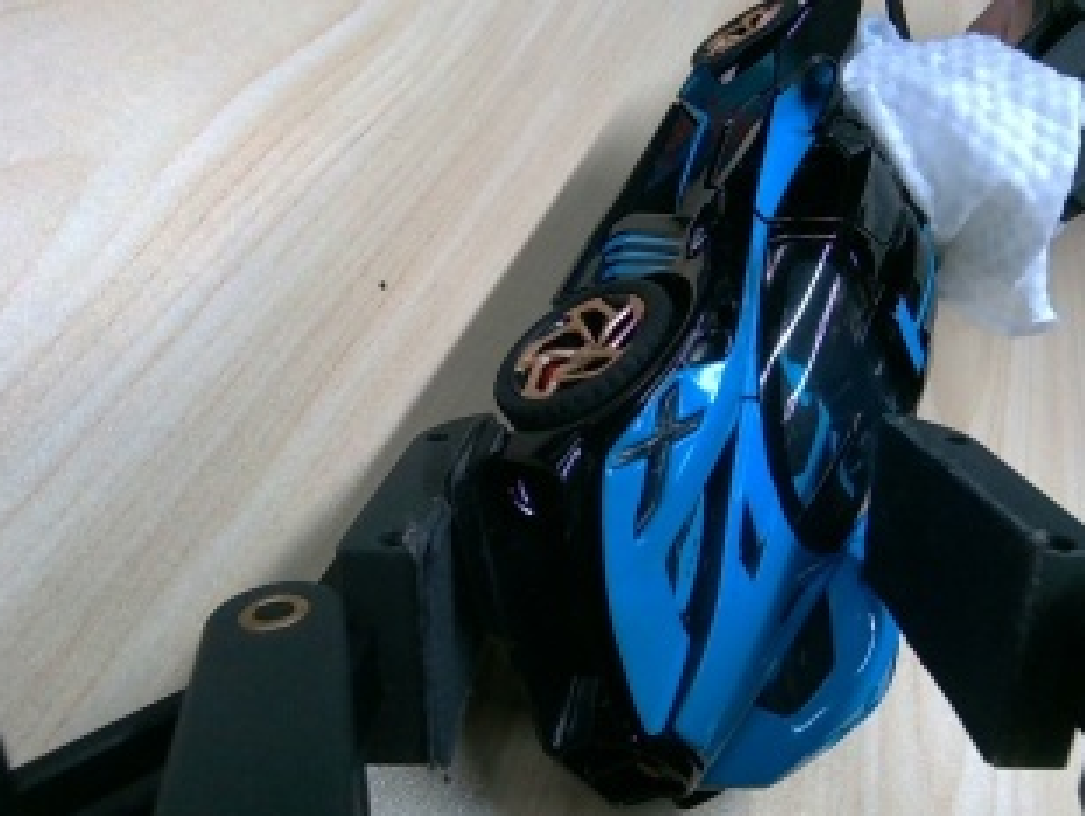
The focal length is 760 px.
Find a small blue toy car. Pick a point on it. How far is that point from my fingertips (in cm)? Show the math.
Where the fingertips would meet: pixel (684, 471), depth ≈ 11.4 cm
Small blue toy car: pixel (719, 358), depth ≈ 8.2 cm
Forward = object depth - fingertip depth = 8.2 - 11.4 = -3.2 cm
Right of the fingertips ≈ 0.1 cm
Down from the fingertips ≈ -1.4 cm
Distance = sqrt(forward^2 + right^2 + down^2) = sqrt((-3.2)^2 + 0.1^2 + (-1.4)^2) = 3.5 cm
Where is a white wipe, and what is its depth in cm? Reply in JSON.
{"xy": [978, 113], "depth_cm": 12.3}
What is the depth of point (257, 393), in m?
0.11
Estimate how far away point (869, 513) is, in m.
0.09
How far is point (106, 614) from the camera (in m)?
0.09
